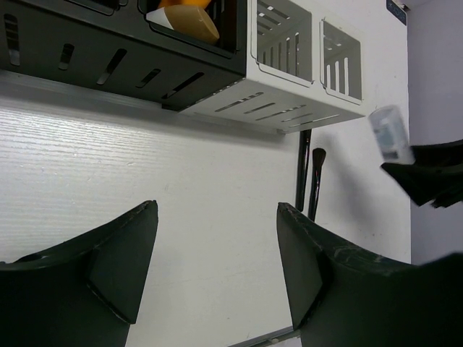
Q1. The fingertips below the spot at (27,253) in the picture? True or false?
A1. False

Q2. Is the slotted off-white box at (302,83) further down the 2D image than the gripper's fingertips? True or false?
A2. False

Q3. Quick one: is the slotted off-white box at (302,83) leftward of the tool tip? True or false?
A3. False

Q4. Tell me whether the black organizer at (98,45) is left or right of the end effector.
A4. Left

